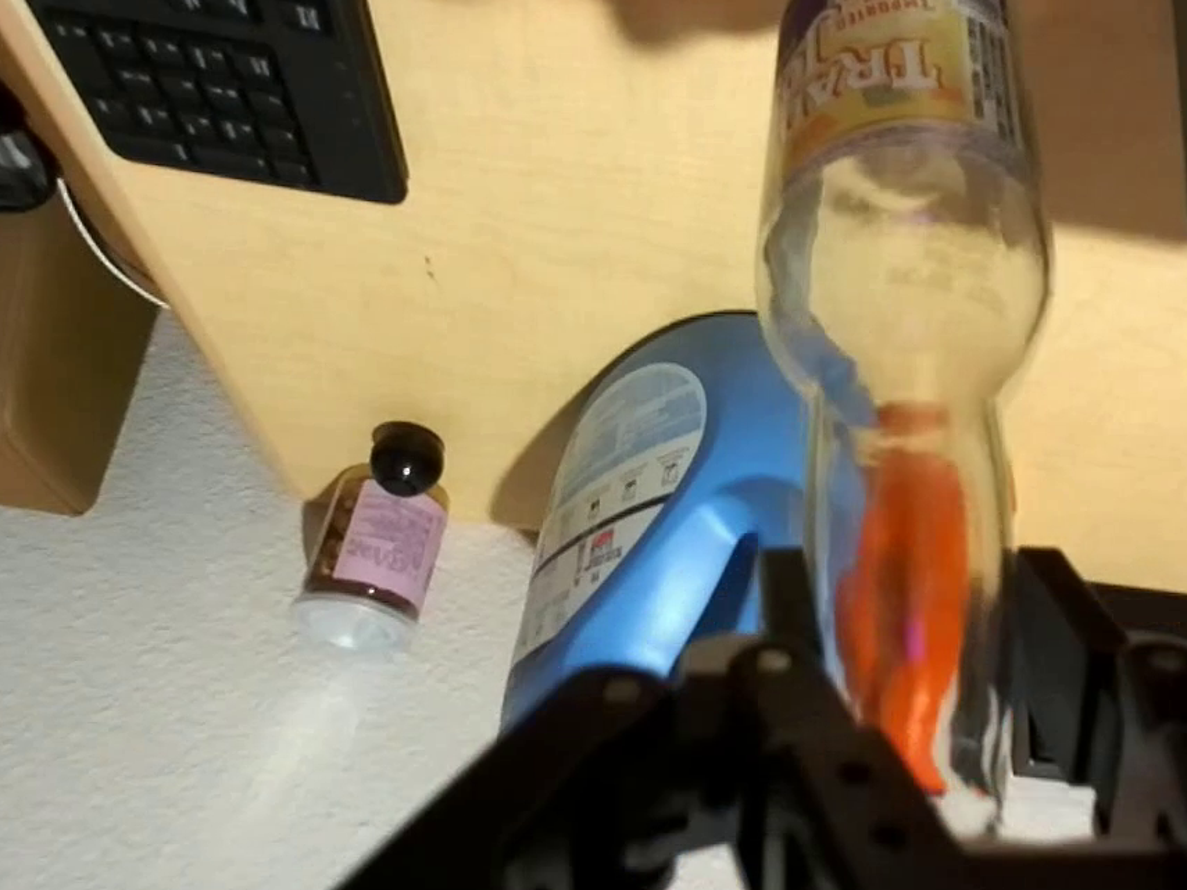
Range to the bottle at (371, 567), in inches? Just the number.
27
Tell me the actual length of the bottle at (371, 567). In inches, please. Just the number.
7
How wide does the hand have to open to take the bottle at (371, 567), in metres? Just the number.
0.08
